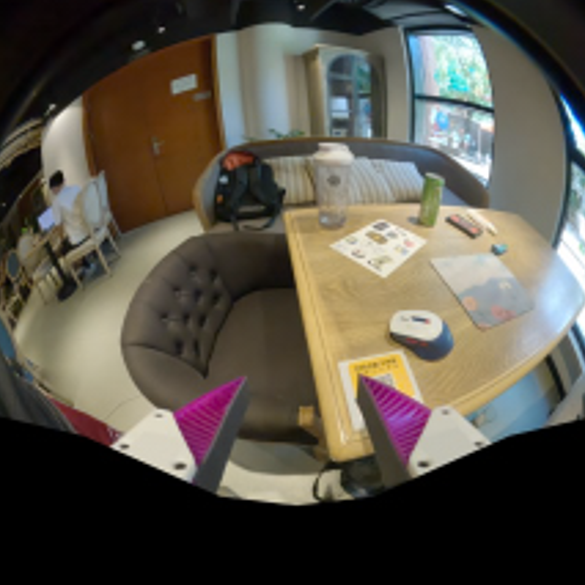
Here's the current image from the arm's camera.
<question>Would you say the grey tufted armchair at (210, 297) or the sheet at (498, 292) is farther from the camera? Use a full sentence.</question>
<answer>Between the sheet at (498, 292) and the grey tufted armchair at (210, 297), the one that lies farther from the camera is the grey tufted armchair.</answer>
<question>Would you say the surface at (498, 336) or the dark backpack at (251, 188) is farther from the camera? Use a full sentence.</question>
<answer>Between the dark backpack at (251, 188) and the surface at (498, 336), the one that lies farther from the camera is the dark backpack at (251, 188).</answer>
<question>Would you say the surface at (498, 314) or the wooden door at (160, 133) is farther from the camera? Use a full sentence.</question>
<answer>Between the wooden door at (160, 133) and the surface at (498, 314), the one that lies farther from the camera is the wooden door at (160, 133).</answer>
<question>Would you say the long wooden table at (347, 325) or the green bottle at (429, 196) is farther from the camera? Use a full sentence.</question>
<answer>Between the green bottle at (429, 196) and the long wooden table at (347, 325), the one that lies farther from the camera is the green bottle.</answer>
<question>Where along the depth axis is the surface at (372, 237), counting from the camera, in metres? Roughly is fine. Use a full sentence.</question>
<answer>The surface at (372, 237) is at a depth of 0.56 m.</answer>
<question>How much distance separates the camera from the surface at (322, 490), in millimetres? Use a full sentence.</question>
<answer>The distance from the camera to the surface at (322, 490) is 701 mm.</answer>
